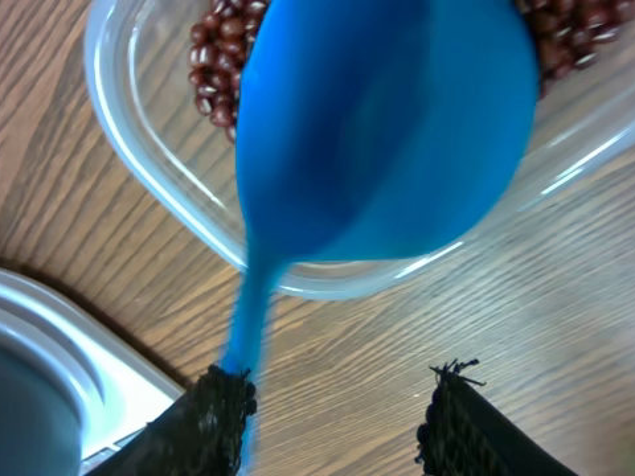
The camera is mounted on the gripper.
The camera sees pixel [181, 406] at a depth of 0.073m.
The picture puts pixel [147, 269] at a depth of 0.248m.
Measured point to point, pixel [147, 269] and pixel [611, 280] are 0.248m apart.
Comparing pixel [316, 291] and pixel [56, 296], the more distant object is pixel [56, 296].
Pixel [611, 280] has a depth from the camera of 0.207m.
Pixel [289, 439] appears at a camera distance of 0.312m.
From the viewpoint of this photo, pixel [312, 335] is 0.256m away.
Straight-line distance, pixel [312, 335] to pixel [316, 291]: 0.120m.
